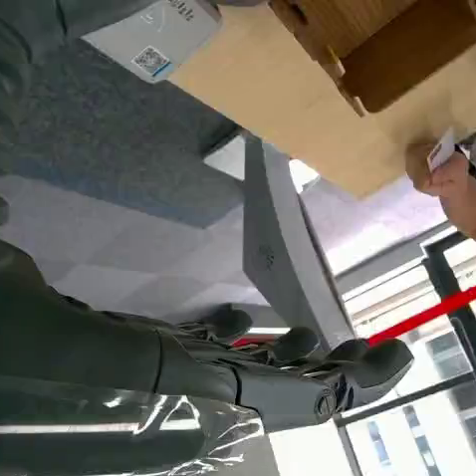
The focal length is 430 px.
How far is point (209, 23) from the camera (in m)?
0.334
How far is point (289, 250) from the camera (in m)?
1.469
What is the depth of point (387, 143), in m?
0.648
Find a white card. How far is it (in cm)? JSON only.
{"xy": [442, 151], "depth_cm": 68.9}
